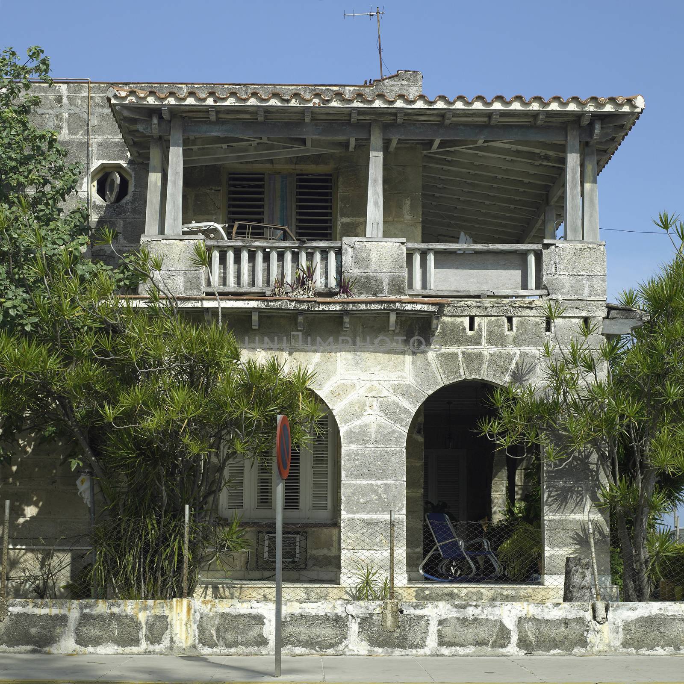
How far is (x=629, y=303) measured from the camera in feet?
39.9

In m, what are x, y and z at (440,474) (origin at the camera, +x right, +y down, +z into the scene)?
(2.11, 2.86, 20.73)

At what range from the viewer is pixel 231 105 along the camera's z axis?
12430 mm

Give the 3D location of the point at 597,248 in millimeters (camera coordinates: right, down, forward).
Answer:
(3338, -1226, 12594)

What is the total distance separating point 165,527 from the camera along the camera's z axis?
10977 mm

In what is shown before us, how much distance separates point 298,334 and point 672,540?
5.28 metres

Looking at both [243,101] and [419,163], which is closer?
[243,101]

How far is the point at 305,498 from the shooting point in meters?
14.7

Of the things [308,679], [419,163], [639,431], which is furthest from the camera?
[419,163]

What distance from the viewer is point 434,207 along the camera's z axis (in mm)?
16797

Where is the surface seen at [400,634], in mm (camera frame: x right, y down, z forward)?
(616, 3062, 10102)

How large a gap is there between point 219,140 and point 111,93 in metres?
1.78

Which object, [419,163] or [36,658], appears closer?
[36,658]

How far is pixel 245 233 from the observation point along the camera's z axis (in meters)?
14.8

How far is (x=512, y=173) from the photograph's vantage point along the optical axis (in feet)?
48.8

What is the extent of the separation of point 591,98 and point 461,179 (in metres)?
3.29

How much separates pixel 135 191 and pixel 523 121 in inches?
248

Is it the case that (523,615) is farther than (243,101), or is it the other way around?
(243,101)

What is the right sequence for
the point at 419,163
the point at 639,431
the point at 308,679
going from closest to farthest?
the point at 308,679
the point at 639,431
the point at 419,163

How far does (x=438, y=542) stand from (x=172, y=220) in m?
6.14

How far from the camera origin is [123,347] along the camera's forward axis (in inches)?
426

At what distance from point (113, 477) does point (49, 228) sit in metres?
3.45

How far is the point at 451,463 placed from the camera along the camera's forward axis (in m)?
20.8
